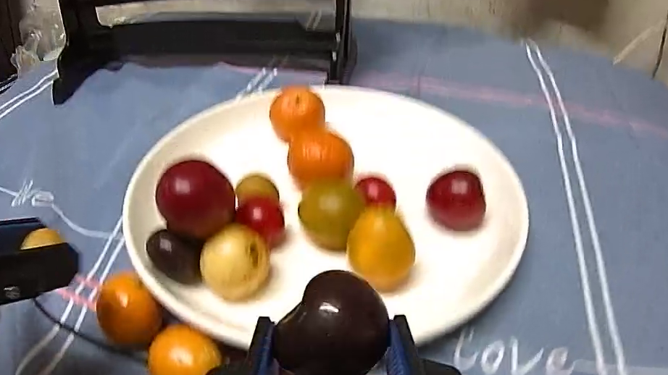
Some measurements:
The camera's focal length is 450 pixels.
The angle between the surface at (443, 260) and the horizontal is 6 deg.
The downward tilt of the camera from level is 39 deg.
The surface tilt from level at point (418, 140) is 26 deg.
